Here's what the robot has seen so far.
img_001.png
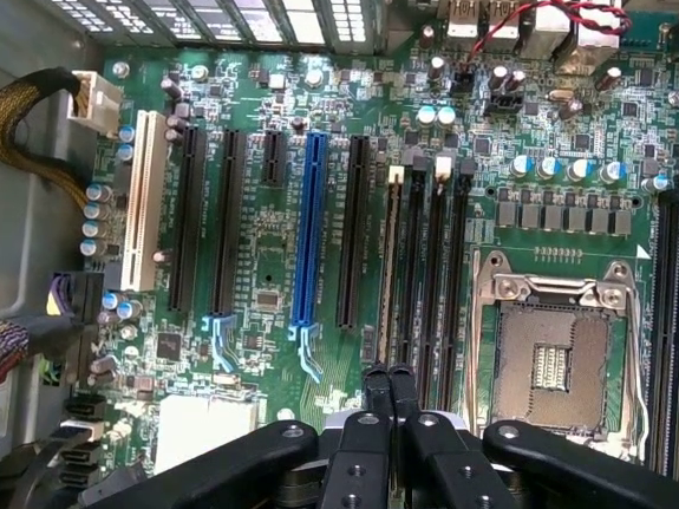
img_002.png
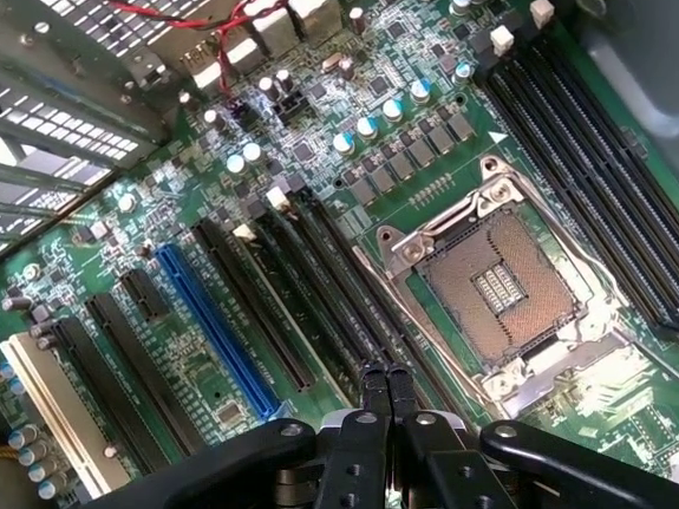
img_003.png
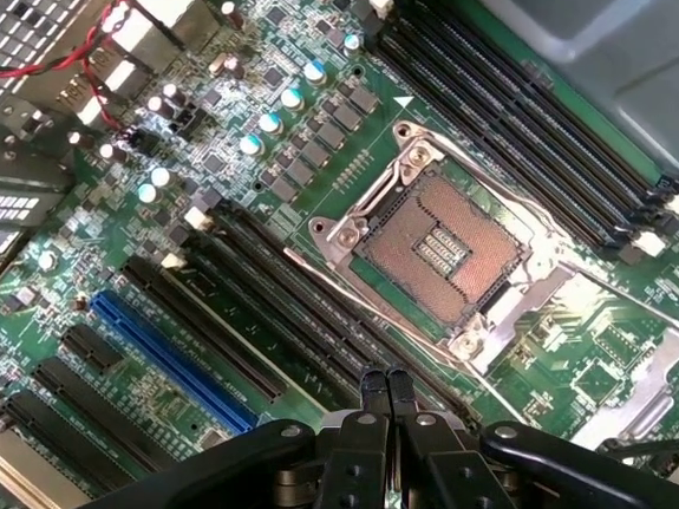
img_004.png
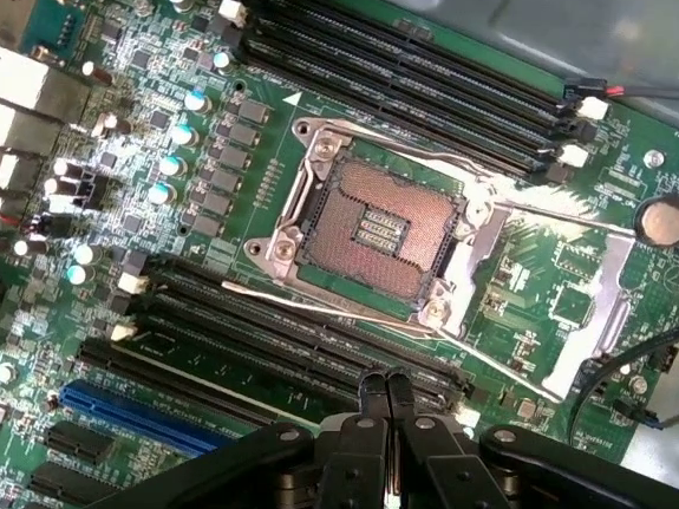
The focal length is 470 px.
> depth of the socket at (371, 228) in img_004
20.0 centimeters.
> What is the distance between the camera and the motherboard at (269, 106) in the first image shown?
23.0 centimeters.
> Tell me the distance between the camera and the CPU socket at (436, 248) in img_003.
20.2 centimeters.
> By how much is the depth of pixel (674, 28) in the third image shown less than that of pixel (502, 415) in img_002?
5.0 centimeters.
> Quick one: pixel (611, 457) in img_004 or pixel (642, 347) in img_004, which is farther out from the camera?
Pixel (611, 457) in img_004.
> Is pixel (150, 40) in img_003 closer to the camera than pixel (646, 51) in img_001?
Yes.
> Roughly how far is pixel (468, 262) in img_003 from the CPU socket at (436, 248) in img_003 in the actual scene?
1.5 centimeters.
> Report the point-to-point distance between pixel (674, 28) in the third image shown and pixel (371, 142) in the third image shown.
11.1 centimeters.
